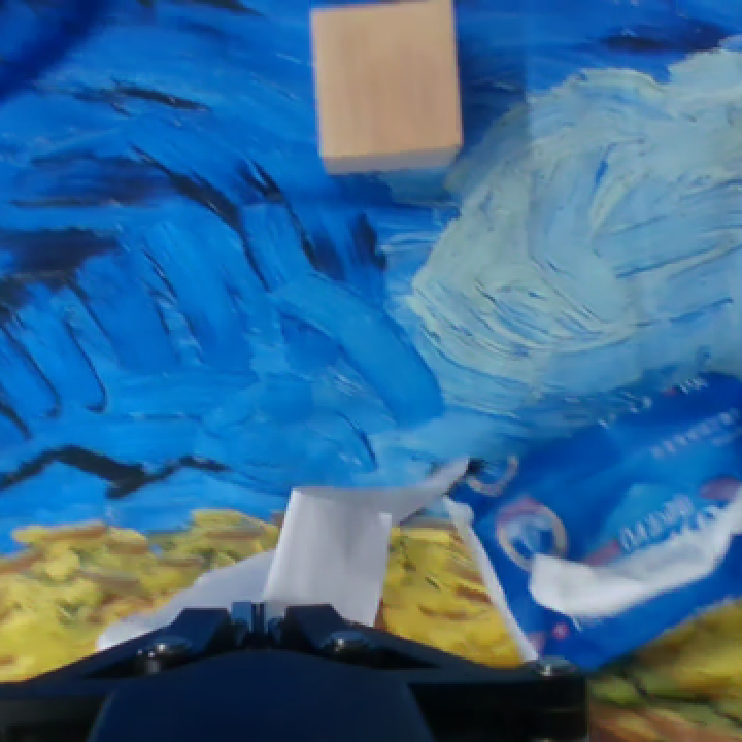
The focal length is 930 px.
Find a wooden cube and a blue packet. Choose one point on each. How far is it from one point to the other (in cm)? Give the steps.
Wooden cube: at (384, 44), depth: about 38.9 cm
Blue packet: at (642, 522), depth: about 40.2 cm
Difference across the image: about 23.1 cm
Depth difference = 40.2 - 38.9 = 1.3 cm
Total distance = sqrt(difference across the image^2 + depth difference^2) = sqrt(23.1^2 + 1.3^2) = 23.1 cm
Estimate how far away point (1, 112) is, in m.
0.45
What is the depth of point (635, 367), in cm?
44.8
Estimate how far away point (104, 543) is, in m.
0.47
